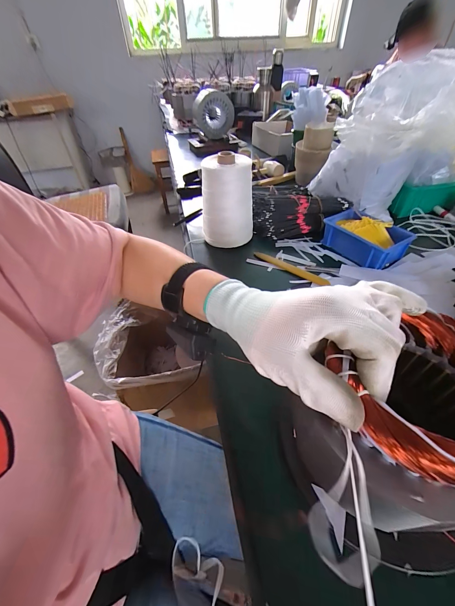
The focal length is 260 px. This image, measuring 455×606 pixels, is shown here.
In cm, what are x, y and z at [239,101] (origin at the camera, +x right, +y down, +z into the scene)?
(6.9, -113.5, 143.7)

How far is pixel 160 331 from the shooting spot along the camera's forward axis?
3.794ft

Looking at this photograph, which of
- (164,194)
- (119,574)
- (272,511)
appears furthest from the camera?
(164,194)

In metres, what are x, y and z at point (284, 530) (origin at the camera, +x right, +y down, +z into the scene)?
(0.049, 0.197, 0.221)

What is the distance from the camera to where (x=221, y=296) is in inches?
9.45

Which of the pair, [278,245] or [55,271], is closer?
[55,271]

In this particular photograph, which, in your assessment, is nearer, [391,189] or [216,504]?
[216,504]

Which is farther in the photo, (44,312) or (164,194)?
(164,194)

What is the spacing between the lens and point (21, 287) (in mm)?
214

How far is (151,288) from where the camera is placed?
30.0cm

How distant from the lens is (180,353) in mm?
1134

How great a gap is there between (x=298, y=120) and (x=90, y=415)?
97.6 centimetres

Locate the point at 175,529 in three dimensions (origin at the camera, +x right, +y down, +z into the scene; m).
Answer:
(-0.078, 0.338, 0.382)

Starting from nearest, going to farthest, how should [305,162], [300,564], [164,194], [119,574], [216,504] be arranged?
[300,564], [119,574], [216,504], [305,162], [164,194]

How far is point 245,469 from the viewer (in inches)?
10.22

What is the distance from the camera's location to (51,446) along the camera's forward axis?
0.707 ft

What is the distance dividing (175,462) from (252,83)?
177.4cm

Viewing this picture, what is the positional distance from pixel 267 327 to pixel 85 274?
200 millimetres

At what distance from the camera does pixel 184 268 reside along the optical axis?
0.290m

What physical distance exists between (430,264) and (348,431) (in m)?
0.477

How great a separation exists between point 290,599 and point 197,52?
271.6 cm

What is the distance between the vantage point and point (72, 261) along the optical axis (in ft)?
0.829

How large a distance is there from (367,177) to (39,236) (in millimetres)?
588
